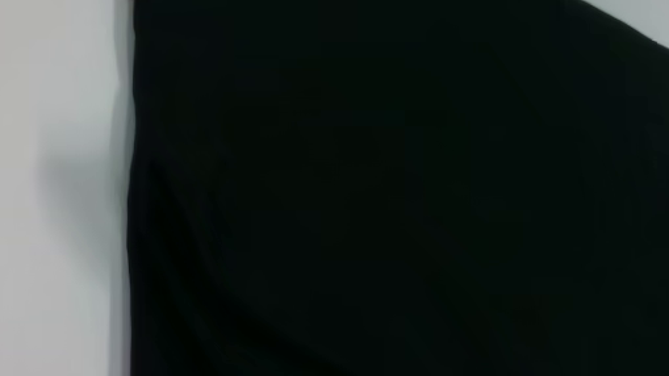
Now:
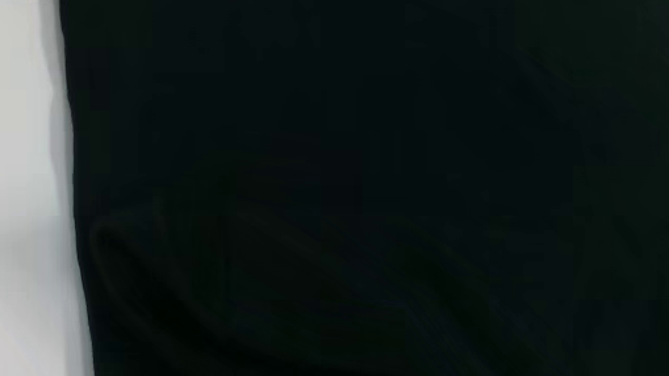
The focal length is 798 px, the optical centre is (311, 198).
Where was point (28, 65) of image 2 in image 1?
[100, 55]
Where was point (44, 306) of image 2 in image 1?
[92, 283]
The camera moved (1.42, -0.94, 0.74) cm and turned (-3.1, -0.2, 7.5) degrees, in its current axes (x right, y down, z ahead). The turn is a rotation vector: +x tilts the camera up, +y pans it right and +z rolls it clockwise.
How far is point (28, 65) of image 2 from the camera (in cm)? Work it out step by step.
Match in image 1: (100, 55)
Lens distortion: small
Corrected for the turn = (100, 55) rotated by (3.1, 0.2, -7.5) degrees = (81, 39)
Disparity in x = 81 - 28 = 53 px
Pixels from centre = 81 - 311 = -230 px
Depth = (focal length * move right - pixels from centre * move ahead) / disparity = (798 * 1.42 - (-230) * 0.74) / 53 = (1133.16 - (-170.2)) / 53 = 1303.36 / 53 = 24.6 cm
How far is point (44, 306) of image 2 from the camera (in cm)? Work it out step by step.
Match in image 1: (92, 283)
Lens distortion: small
Corrected for the turn = (92, 283) rotated by (3.1, 0.2, -7.5) degrees = (106, 267)
Disparity in x = 106 - 44 = 62 px
Pixels from centre = 106 - 311 = -205 px
Depth = (focal length * move right - pixels from centre * move ahead) / disparity = (798 * 1.42 - (-205) * 0.74) / 62 = (1133.16 - (-151.7)) / 62 = 1284.86 / 62 = 20.7 cm
